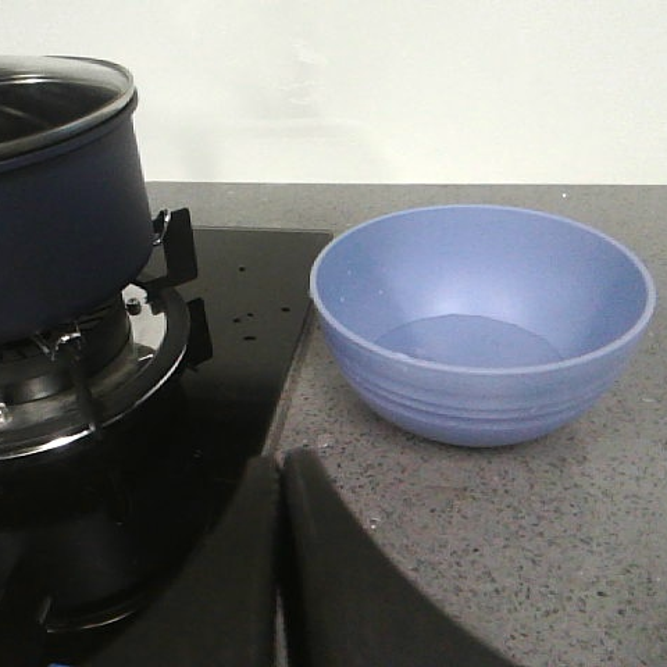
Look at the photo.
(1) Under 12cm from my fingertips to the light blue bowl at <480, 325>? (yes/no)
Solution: No.
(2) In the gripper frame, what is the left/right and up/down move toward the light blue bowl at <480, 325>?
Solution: 11.1cm right, then 6.6cm down.
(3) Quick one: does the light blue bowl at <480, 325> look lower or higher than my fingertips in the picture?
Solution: Higher.
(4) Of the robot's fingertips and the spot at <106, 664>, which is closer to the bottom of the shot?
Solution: The spot at <106, 664>.
